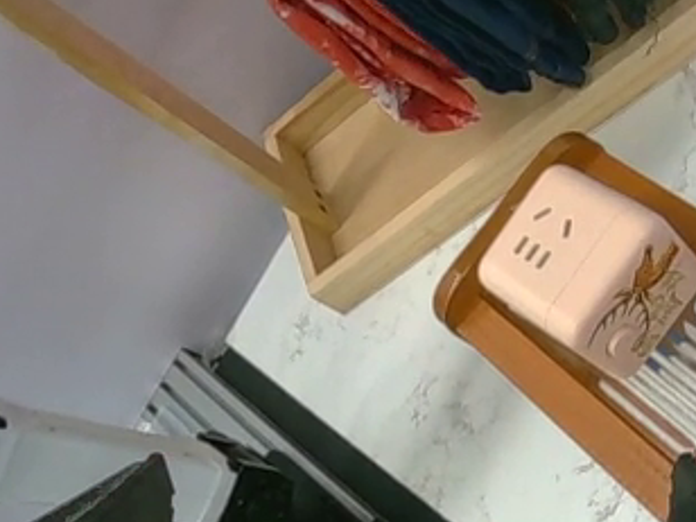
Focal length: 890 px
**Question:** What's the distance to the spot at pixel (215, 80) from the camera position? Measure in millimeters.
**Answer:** 943 mm

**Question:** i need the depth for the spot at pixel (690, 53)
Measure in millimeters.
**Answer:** 731 mm

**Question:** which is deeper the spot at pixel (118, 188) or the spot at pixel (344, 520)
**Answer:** The spot at pixel (118, 188)

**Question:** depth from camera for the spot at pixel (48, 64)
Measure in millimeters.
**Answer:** 835 mm

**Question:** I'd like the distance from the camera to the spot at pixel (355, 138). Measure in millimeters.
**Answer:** 968 mm

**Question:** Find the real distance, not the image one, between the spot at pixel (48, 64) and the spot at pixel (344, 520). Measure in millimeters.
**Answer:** 485 mm

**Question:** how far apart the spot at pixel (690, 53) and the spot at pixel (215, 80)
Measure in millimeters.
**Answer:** 468 mm

